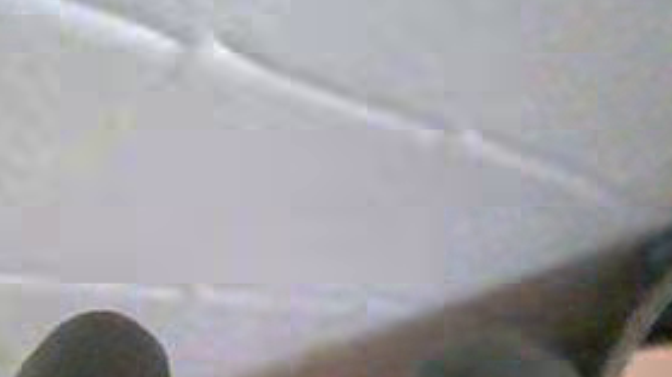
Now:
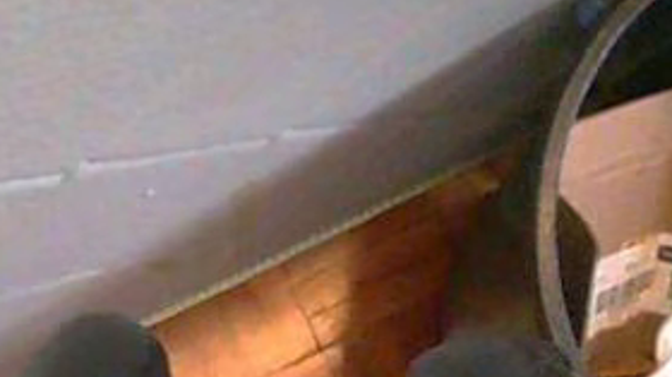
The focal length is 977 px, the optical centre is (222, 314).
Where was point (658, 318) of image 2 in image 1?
out of view
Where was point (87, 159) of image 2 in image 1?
[210, 283]
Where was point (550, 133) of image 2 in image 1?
[613, 353]
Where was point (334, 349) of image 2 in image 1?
out of view
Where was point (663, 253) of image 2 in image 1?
out of view
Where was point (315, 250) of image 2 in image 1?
out of view
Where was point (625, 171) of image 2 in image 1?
out of view
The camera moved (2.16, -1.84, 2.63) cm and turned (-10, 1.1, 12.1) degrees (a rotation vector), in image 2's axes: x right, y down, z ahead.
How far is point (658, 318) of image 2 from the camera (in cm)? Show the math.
In image 1: out of view, so can't triangulate
Estimated depth ≈ 54.6 cm
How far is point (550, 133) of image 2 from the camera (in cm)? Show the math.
In image 1: (613, 353)
Lens distortion: small
With the camera's turn undone = (613, 353) rotated by (10, -1.1, -12.1) degrees = (579, 101)
Parallax in y = 101 - 133 = -32 px
Pixels from centre = 101 - 314 = -213 px
Depth = (focal length · move down - pixels from centre · move ahead) / parallax = (977 · (-1.84) - (-213) · 2.63) / (-32) = (-1797.68 - (-560.19)) / (-32) = -1237.49 / (-32) = 38.7 cm
